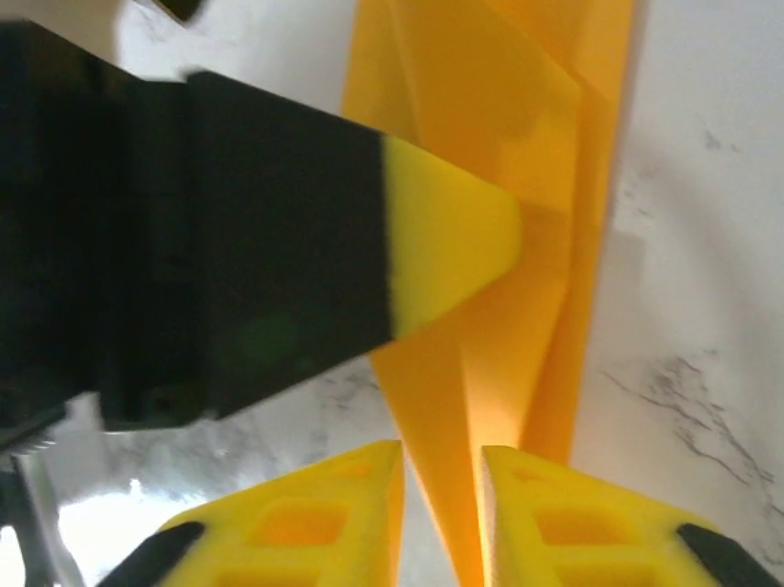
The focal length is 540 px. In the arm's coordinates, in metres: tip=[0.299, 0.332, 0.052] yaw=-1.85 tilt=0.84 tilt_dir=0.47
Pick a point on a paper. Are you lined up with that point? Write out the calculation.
Paper: pixel (495, 134)
Spot straight below the gripper: (546, 439)
Error right in the picture ~ -0.006 m
Error up in the picture ~ 0.071 m
Picture right, in the arm's axes = (cos(yaw), sin(yaw)) = (cos(-1.85), sin(-1.85)) = (-0.276, -0.961)
Picture up, in the arm's axes = (-sin(yaw), cos(yaw)) = (0.961, -0.276)
Move = error right * picture right + error up * picture up = -0.006 * (-0.276, -0.961) + 0.071 * (0.961, -0.276) = (0.070, -0.014) m
Target = tip + move = (0.299, 0.332) + (0.070, -0.014) = (0.369, 0.318) m
Distance to move = sqrt(0.070**2 + (-0.014)**2) = 0.071 m
Lined up (within 0.02 m)? 0.071 >= 0.02, so no
